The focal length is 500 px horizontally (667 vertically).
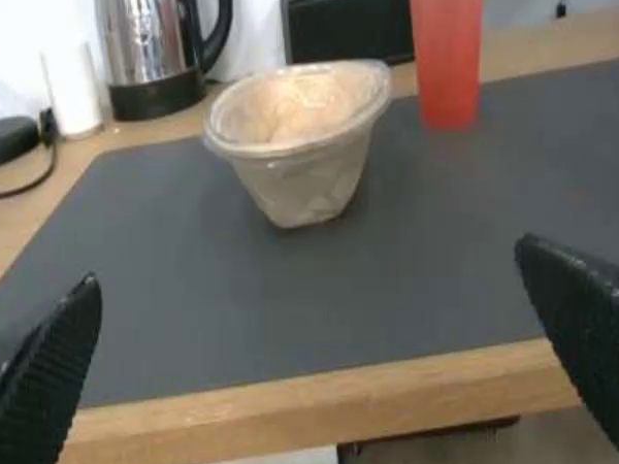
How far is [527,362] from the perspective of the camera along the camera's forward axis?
0.818 ft

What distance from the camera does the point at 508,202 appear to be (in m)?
0.385

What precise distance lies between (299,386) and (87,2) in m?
0.765

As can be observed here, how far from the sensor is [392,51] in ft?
2.544

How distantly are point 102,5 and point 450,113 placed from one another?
19.31 inches

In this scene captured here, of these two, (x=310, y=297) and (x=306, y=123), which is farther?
(x=306, y=123)

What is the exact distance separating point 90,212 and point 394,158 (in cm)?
28.9

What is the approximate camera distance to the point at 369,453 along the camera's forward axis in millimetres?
1398

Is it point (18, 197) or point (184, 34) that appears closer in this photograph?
point (18, 197)

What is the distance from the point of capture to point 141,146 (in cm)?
62.1

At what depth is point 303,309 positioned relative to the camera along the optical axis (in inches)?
12.02

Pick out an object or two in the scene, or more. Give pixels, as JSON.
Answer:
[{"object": "bowl", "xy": [300, 132]}]

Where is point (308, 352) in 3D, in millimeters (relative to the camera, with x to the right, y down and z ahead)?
(0, 48, 274)

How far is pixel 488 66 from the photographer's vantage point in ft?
2.316

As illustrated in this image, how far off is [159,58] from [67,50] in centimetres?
12.4

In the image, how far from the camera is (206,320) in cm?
30.9

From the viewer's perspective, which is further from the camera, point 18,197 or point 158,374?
point 18,197

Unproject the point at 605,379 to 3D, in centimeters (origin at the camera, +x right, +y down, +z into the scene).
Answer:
(5.4, 2.1, 10.0)
